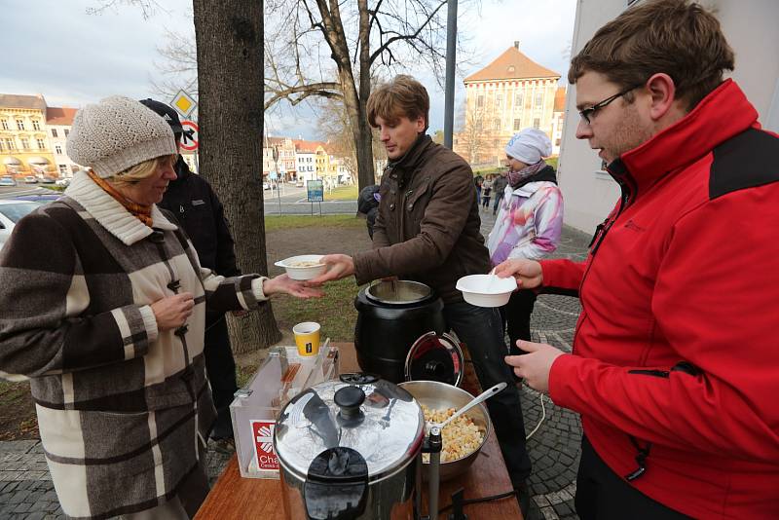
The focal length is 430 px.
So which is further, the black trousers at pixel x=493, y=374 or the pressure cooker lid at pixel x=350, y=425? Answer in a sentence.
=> Between the black trousers at pixel x=493, y=374 and the pressure cooker lid at pixel x=350, y=425, the object deeper in the scene is the black trousers.
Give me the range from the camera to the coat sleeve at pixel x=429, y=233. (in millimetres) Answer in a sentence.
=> Measured from the camera, the coat sleeve at pixel x=429, y=233 is 1379 millimetres away.
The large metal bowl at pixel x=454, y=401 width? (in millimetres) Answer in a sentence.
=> Measured across, the large metal bowl at pixel x=454, y=401 comes to 238 millimetres.
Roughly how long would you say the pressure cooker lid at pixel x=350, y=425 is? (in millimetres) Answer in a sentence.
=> The estimate for the length of the pressure cooker lid at pixel x=350, y=425 is 256 millimetres.
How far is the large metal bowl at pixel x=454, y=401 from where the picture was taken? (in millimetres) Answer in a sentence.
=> The large metal bowl at pixel x=454, y=401 sits 1138 millimetres from the camera.
